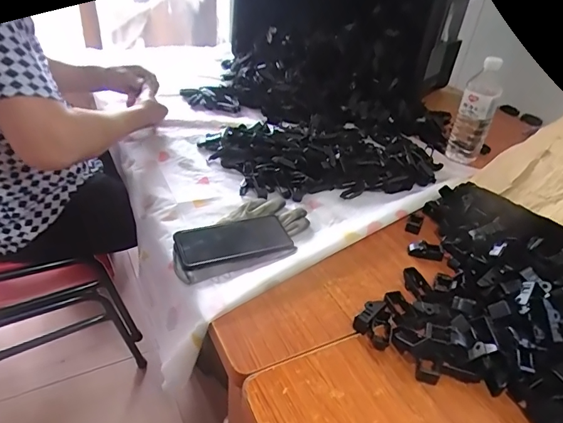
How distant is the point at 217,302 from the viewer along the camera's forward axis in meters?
0.53

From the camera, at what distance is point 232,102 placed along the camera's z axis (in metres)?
1.03

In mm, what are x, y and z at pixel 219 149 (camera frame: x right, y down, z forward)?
(-122, -121, 834)

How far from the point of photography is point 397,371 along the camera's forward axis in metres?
0.48

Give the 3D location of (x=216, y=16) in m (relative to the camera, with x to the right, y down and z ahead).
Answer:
(-0.328, -0.987, 2.155)

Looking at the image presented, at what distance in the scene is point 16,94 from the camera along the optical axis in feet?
1.94

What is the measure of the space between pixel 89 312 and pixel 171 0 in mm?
1412

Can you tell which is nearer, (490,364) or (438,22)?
(490,364)

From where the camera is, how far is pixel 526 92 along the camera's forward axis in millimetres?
1288

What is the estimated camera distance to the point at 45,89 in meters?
0.60

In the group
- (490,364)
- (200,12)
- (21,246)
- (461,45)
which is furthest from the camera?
(200,12)

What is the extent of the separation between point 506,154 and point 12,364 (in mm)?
1147

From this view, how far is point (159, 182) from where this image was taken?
0.73 meters

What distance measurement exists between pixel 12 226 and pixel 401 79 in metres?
0.89

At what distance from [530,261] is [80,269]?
0.81m

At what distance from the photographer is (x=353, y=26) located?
105.4 cm

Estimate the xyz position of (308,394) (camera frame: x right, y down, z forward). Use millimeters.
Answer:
(29, 191, 446)

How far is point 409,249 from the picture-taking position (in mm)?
642

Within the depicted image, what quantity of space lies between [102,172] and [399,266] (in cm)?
65.0

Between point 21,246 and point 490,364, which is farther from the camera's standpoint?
point 21,246

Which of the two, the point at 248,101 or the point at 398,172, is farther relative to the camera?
the point at 248,101

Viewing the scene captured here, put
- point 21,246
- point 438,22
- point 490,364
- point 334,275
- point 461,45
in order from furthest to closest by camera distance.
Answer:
1. point 461,45
2. point 438,22
3. point 21,246
4. point 334,275
5. point 490,364

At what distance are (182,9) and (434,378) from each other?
1.92 meters
